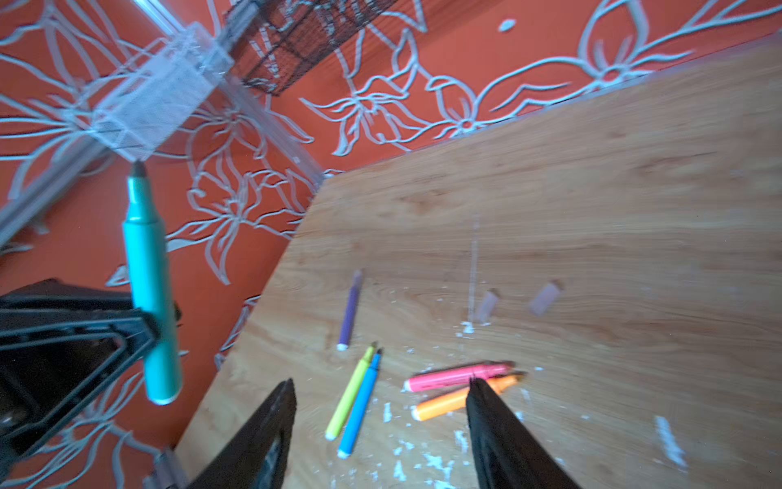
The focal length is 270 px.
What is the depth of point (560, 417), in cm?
24.3
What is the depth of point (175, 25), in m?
0.620
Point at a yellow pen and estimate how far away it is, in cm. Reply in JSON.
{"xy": [351, 391], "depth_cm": 37.3}
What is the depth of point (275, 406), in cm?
7.8
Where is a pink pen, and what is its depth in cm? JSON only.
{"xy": [452, 377], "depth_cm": 30.5}
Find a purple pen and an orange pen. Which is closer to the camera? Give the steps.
Purple pen: at (346, 333), depth ~ 44.3 cm
Orange pen: at (452, 401), depth ~ 29.2 cm
Comparison: 29.2 < 44.3
Closer: orange pen
